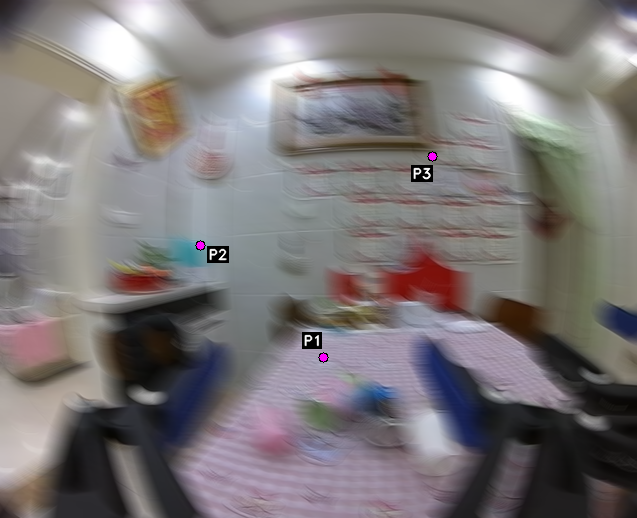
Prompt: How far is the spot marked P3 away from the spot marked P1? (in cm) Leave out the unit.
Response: 135.4

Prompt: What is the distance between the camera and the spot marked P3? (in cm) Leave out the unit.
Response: 142.1

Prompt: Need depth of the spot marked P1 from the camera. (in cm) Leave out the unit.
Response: 73.2

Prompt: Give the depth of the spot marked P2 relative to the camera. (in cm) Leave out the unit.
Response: 164.6

